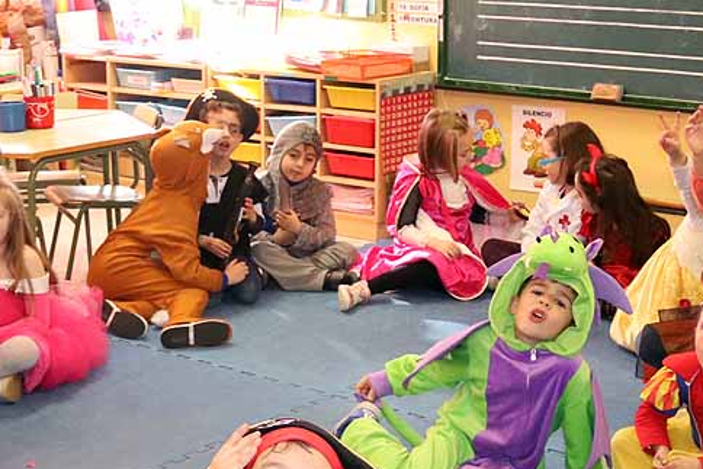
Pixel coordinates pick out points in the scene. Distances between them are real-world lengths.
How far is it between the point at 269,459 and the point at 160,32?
634 cm

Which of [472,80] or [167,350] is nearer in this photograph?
[167,350]

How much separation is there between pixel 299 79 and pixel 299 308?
179 centimetres

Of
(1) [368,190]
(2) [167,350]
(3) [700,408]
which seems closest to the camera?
(3) [700,408]

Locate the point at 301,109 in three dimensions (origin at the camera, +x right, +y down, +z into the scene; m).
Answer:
(-0.26, -0.64, 7.50)

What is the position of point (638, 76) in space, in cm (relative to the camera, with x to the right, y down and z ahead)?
(130, -71, 674)

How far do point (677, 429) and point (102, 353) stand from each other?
6.92 feet

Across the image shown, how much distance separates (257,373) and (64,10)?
4156 millimetres

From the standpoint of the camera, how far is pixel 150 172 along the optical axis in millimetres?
6820

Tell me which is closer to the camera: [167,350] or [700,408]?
[700,408]

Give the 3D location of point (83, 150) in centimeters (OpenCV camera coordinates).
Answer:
(-116, -36, 624)

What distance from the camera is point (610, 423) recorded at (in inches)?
188

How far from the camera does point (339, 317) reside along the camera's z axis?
595 centimetres

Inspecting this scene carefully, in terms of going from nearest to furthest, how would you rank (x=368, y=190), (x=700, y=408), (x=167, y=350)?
(x=700, y=408) → (x=167, y=350) → (x=368, y=190)

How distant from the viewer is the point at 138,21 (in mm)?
8606

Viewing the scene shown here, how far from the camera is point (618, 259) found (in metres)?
6.00

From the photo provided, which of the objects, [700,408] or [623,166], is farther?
[623,166]

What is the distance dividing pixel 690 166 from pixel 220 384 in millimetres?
1780

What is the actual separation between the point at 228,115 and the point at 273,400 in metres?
1.66

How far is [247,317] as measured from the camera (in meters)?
5.98

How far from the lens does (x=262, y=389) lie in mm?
5067

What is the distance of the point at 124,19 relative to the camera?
28.4ft

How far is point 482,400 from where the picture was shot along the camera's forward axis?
4.16 metres
